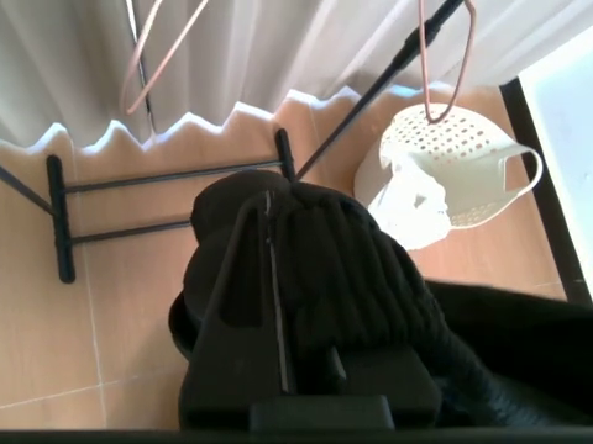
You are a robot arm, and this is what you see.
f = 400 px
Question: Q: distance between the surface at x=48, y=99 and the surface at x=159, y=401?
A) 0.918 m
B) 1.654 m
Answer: A)

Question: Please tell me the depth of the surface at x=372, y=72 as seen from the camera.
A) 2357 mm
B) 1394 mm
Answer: B)

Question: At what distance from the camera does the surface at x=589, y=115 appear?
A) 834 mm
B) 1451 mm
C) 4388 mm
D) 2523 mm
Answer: B)

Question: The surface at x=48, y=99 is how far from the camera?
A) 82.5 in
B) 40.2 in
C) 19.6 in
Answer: B)

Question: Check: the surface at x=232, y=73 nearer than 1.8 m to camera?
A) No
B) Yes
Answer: B)

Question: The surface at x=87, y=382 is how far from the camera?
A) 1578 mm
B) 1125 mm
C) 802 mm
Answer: B)

